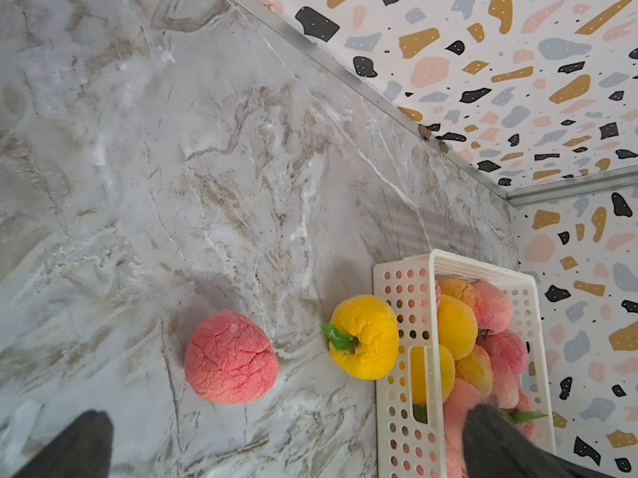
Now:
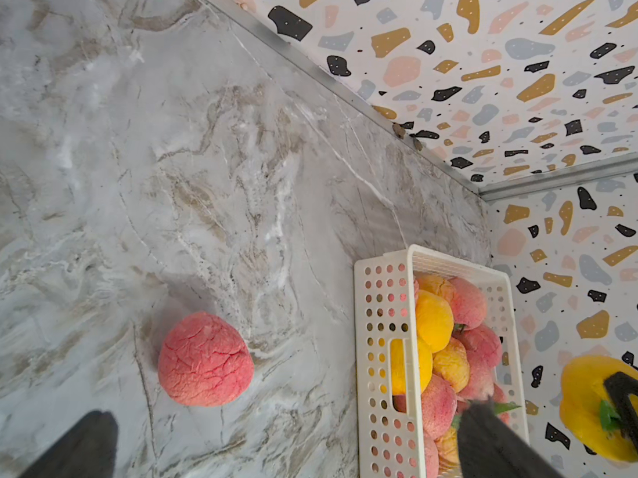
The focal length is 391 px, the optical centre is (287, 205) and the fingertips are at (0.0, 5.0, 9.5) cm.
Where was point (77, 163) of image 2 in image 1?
[110, 161]
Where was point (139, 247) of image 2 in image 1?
[167, 244]
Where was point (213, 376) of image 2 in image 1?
[239, 374]
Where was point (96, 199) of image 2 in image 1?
[127, 196]
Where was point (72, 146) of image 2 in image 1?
[106, 144]
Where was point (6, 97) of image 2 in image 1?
[45, 96]
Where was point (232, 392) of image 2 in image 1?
[257, 391]
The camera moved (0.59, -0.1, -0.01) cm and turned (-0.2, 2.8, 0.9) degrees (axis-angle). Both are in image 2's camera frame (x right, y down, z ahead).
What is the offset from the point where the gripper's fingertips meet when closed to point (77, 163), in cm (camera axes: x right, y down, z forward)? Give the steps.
Match in image 1: (110, 161)
Lens distortion: small
Corrected for the turn = (110, 161) rotated by (0.2, -2.8, -0.9) degrees = (86, 162)
Shift in x = 86 − 77 = 9 px, too small to triangulate
Estimated depth ≈ 26.9 cm
Right of the camera ≈ -14.5 cm
Down from the camera ≈ -2.7 cm
Offset = (right, down, depth) − fingertips = (-14.5, -2.7, 26.9) − (0.0, 5.0, 9.5) = (-14.5, -7.7, 17.4) cm
Between the fingers? no
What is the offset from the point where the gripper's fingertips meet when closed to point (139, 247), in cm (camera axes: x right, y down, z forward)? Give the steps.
Match in image 1: (167, 244)
Lens distortion: small
Corrected for the turn = (167, 244) rotated by (0.2, -2.8, -0.9) degrees = (146, 245)
Shift in x = 146 − 139 = 7 px, too small to triangulate
Estimated depth ≈ 29.0 cm
Right of the camera ≈ -11.0 cm
Down from the camera ≈ 2.9 cm
Offset = (right, down, depth) − fingertips = (-11.0, 2.9, 29.0) − (0.0, 5.0, 9.5) = (-11.0, -2.1, 19.5) cm
Between the fingers? no
